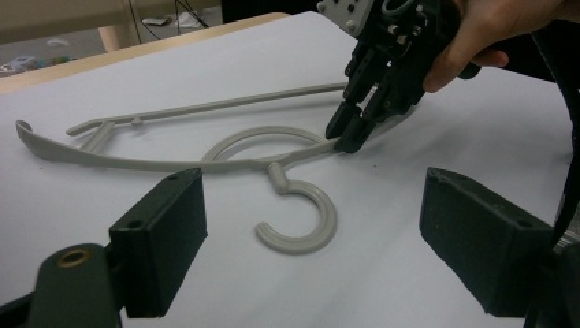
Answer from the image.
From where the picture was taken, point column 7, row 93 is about 13.0 inches away.
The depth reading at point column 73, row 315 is 1.9 inches.
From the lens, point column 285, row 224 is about 8.8 inches away.
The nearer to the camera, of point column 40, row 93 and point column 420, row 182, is point column 420, row 182.
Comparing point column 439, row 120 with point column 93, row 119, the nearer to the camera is point column 93, row 119.
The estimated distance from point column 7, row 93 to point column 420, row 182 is 17.7 inches.
